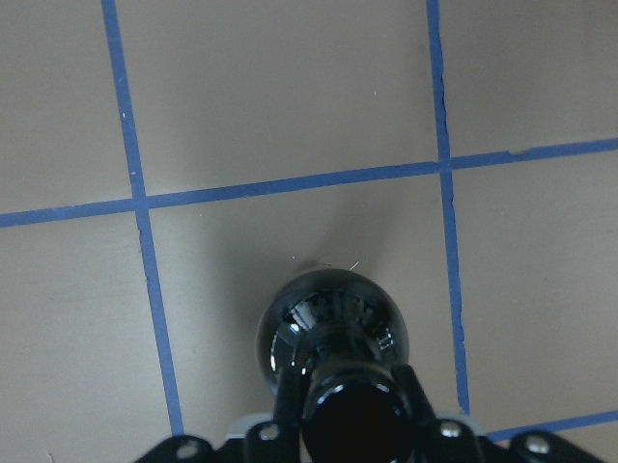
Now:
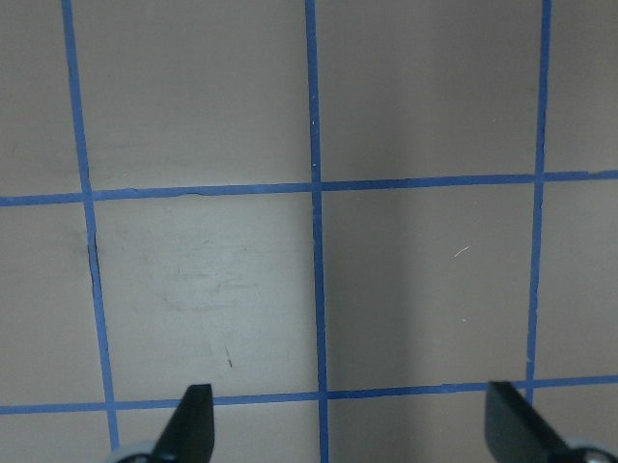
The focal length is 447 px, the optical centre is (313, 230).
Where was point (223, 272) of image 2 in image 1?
[25, 332]
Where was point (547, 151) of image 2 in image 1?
[451, 129]
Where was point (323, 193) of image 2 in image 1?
[150, 211]
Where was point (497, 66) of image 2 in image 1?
[369, 19]
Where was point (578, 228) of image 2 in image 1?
[505, 228]
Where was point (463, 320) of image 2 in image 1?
hidden
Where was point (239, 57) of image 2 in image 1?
[10, 34]
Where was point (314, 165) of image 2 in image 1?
[133, 174]
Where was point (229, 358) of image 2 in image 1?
[49, 449]
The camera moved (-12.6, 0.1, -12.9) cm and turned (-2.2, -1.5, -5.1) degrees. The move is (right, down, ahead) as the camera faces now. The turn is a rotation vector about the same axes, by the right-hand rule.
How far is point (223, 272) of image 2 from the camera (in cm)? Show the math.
Match in image 1: (25, 332)
Lens distortion: small
Without the rotation = (25, 332) rotated by (2.2, 1.5, 5.1) degrees = (36, 288)
Disparity in x = 36 - 223 = -187 px
Pixels from centre = 36 - 313 = -277 px
Depth = (focal length × move right - pixels from centre × move ahead) / disparity = (447 × (-12.6) - (-277) × (-12.9)) / (-187) = (-5632.2 - 3573.3) / (-187) = -9205.5 / (-187) = 49.2 cm
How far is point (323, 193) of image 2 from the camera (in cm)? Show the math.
Match in image 1: (150, 211)
Lens distortion: small
Without the rotation = (150, 211) rotated by (2.2, 1.5, 5.1) degrees = (166, 180)
Disparity in x = 166 - 323 = -157 px
Pixels from centre = 166 - 313 = -147 px
Depth = (focal length × move right - pixels from centre × move ahead) / disparity = (447 × (-12.6) - (-147) × (-12.9)) / (-157) = (-5632.2 - 1896.3) / (-157) = -7528.5 / (-157) = 48.0 cm
